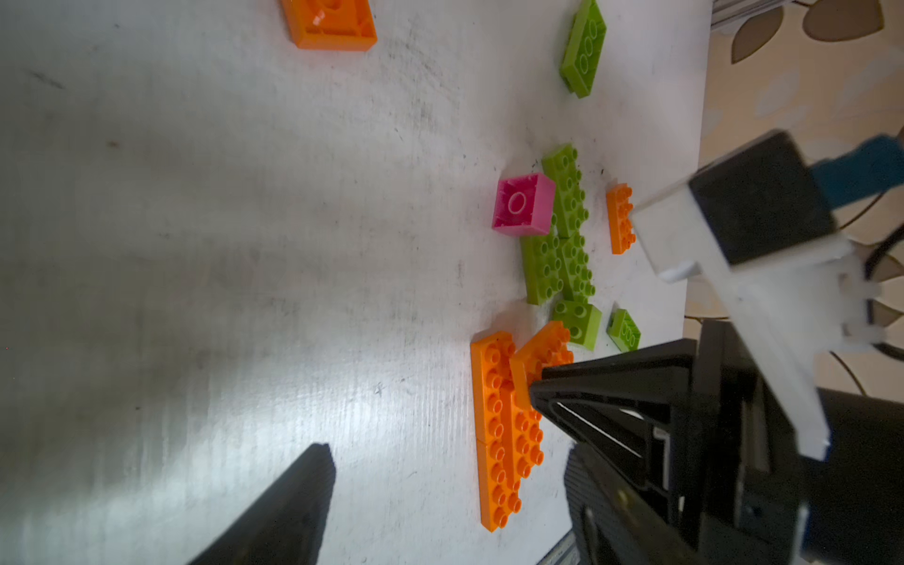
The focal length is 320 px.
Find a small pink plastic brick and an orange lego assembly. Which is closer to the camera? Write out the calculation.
Small pink plastic brick: pixel (522, 216), depth ≈ 19.2 cm
Orange lego assembly: pixel (327, 24), depth ≈ 12.1 cm
Depths: 12.1 < 19.2
Answer: orange lego assembly
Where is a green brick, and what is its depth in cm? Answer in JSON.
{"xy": [588, 30], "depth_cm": 24.5}
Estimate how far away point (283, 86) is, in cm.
12.1
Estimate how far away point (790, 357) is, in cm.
10.4
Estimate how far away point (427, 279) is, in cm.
17.5
